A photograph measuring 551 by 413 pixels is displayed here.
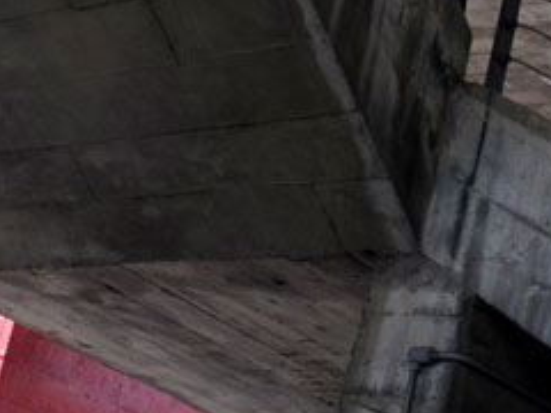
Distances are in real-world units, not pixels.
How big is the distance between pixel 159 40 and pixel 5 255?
1817mm

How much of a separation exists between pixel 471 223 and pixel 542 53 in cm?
412

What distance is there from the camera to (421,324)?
5.05 m

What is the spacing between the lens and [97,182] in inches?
215

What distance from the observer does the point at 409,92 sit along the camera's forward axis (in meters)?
5.00

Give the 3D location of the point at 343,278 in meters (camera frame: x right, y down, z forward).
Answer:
(0.28, 0.30, 5.44)

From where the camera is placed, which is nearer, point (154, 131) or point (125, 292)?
point (154, 131)

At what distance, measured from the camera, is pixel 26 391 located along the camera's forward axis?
327 inches

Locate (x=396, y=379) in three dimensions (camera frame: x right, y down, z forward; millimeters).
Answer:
(465, 668, 5034)

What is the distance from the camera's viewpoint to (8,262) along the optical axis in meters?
6.11

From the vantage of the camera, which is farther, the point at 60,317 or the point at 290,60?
the point at 60,317

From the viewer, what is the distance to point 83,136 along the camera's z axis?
17.2 feet

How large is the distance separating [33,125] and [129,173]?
420 mm

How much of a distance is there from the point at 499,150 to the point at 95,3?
1.72 meters

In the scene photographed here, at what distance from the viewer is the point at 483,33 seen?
355 inches

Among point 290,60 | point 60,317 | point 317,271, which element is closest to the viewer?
point 290,60

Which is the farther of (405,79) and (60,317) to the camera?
(60,317)

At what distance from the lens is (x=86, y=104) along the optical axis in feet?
16.7

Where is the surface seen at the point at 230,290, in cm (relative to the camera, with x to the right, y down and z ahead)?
(-19, 37, 583)

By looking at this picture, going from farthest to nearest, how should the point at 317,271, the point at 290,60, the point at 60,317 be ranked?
the point at 60,317 → the point at 317,271 → the point at 290,60

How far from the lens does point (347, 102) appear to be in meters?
4.60

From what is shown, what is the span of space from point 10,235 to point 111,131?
106cm

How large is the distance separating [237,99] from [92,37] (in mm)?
564
